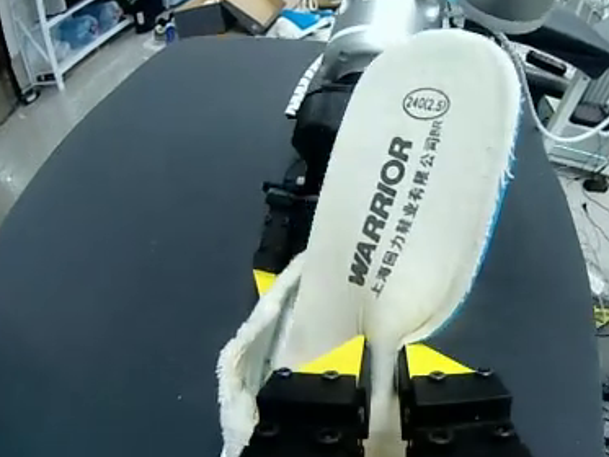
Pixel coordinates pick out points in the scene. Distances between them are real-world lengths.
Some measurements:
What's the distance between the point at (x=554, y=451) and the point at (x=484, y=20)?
about 37.9 cm

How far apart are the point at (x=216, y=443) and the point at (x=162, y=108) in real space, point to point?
about 41.6 cm

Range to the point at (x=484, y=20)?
about 24.5 cm

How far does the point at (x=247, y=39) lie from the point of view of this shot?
about 57.5 cm

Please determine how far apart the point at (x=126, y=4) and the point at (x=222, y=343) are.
about 358.4 cm

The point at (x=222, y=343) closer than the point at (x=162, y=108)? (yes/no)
yes

